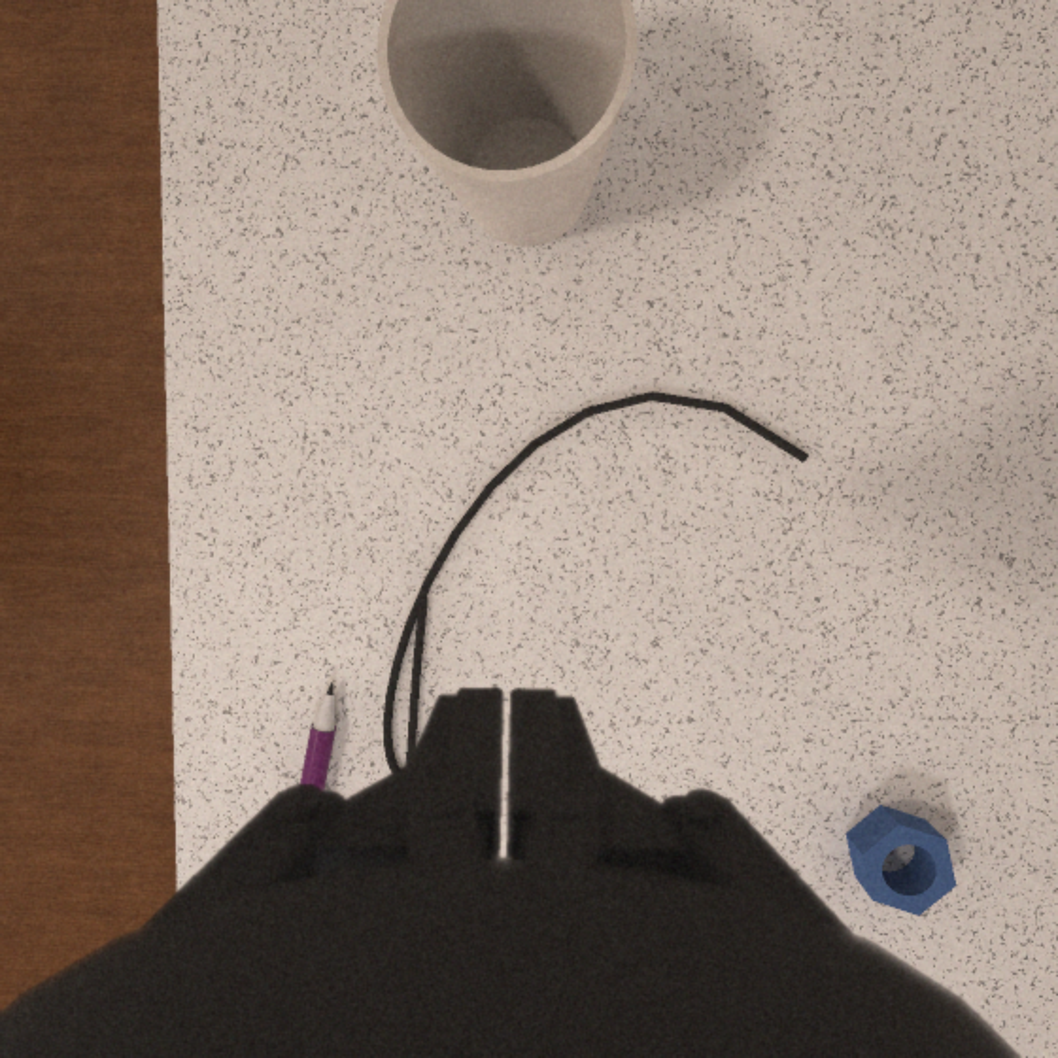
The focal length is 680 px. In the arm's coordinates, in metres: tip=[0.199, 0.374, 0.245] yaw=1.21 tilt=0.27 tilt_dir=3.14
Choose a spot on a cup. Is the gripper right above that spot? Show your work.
Cup: at (511, 101)
Where the gripper would land: (550, 584)
Offset right in the image ~ -0.020 m
Offset up in the image ~ 0.187 m
Image right, in the arm's axes = (cos(yaw), sin(yaw)) = (cos(1.21), sin(1.21)) = (0.353, 0.936)
Image up, in the arm's axes = (-sin(yaw), cos(yaw)) = (-0.936, 0.353)
Move = offset right * image right + offset up * image up = -0.020 * (0.353, 0.936) + 0.187 * (-0.936, 0.353) = (-0.182, 0.047) m
Goal = tip + move = (0.199, 0.374) + (-0.182, 0.047) = (0.017, 0.421) m
Length of the move = sqrt((-0.182)**2 + 0.047**2) = 0.188 m
Lined up (within 0.02 m)? 0.188 >= 0.02, so no
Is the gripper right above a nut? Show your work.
Nut: at (915, 875)
Where the gripper would land: (550, 584)
Offset right in the image ~ 0.150 m
Offset up in the image ~ -0.110 m
Image right, in the arm's axes = (cos(yaw), sin(yaw)) = (cos(1.21), sin(1.21)) = (0.353, 0.936)
Image up, in the arm's axes = (-sin(yaw), cos(yaw)) = (-0.936, 0.353)
Move = offset right * image right + offset up * image up = 0.150 * (0.353, 0.936) + (-0.110) * (-0.936, 0.353) = (0.156, 0.102) m
Goal = tip + move = (0.199, 0.374) + (0.156, 0.102) = (0.355, 0.476) m
Length of the move = sqrt(0.156**2 + 0.102**2) = 0.186 m
Lined up (within 0.02 m)? 0.186 >= 0.02, so no
